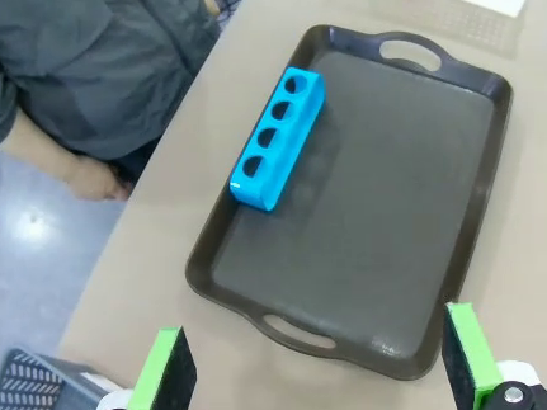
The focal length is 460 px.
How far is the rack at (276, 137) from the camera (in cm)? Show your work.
True size ≈ 17.2 cm
Edges: (247, 203), (309, 71)
Size in pixels = √((309 − 247)² + (203 − 71)²) = 146 px
Depth = focal length × true size ÷ size in pixels = 460 × 17.2 ÷ 146 = 54.2 cm
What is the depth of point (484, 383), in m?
0.09
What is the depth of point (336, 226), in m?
0.52
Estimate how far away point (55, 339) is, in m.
1.49
